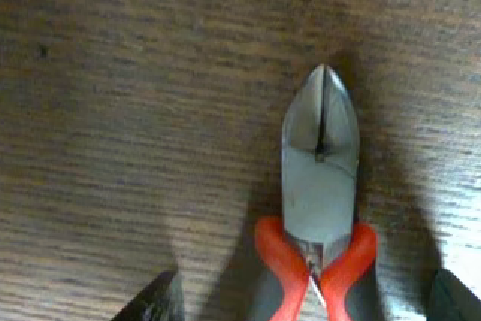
(1) How far does the camera sit from the pliers (cm)? Just the number.
Solution: 9
